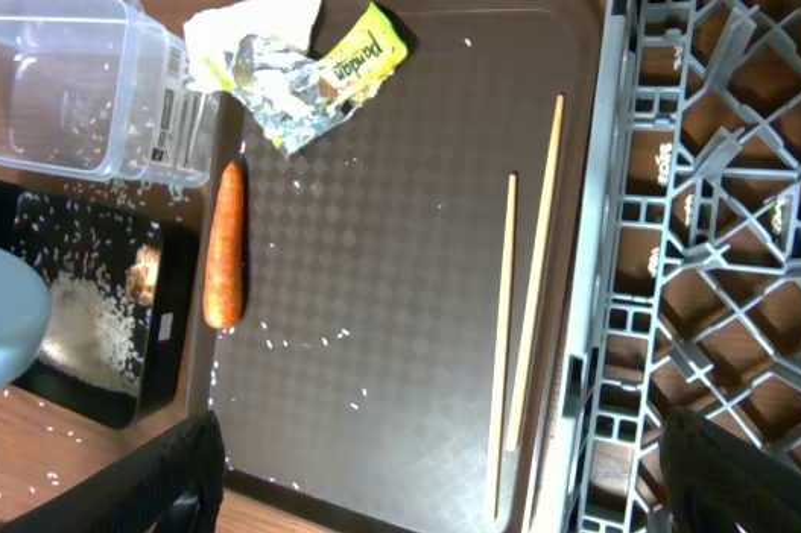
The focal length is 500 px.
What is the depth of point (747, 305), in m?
0.277
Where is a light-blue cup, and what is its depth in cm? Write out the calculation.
Pixel: (8, 298)
Opposite edges: (9, 254), (9, 383)
Size in pixels = 383 − 254 = 129 px
True size ≈ 9.9 cm
Distance = focal length × true size / size in pixels = 500 × 9.9 / 129 = 38.4 cm
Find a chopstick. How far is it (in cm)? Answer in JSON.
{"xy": [519, 401], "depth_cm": 33.2}
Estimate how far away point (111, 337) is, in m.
0.467
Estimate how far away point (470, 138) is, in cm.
34.9
